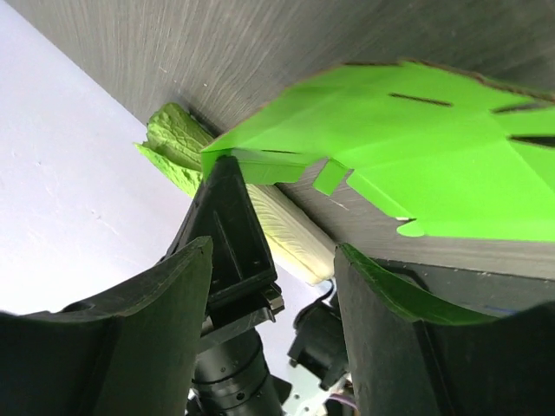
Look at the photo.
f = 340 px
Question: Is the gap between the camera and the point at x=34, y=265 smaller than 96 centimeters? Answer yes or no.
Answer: Yes

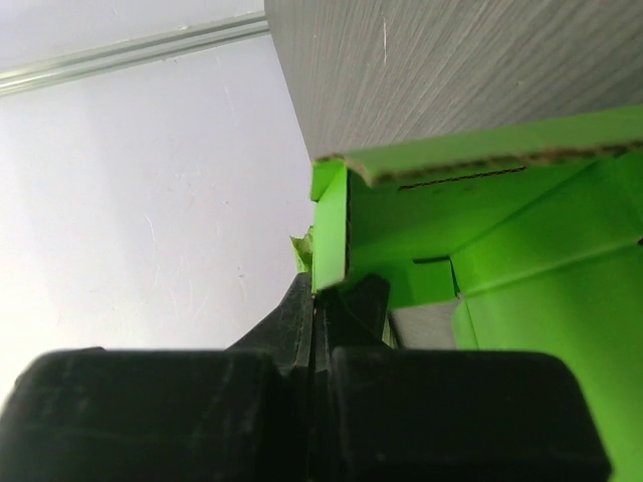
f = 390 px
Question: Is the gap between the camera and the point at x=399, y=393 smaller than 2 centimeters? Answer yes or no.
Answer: No

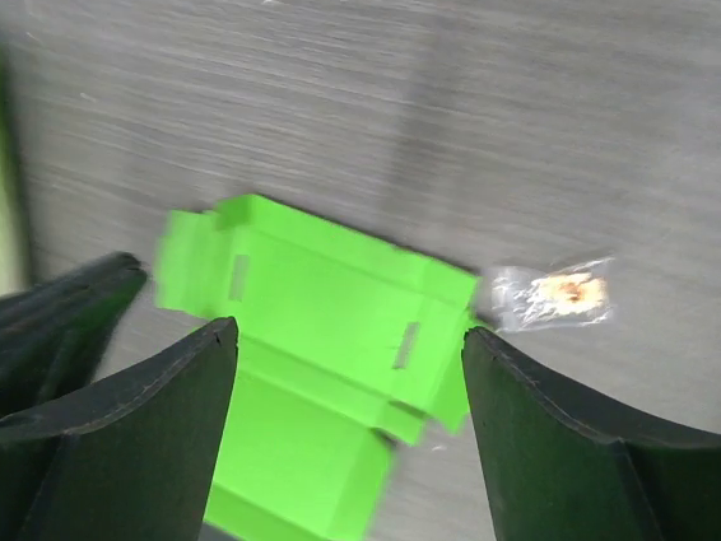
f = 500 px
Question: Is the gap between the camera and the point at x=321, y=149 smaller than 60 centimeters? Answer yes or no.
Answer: Yes

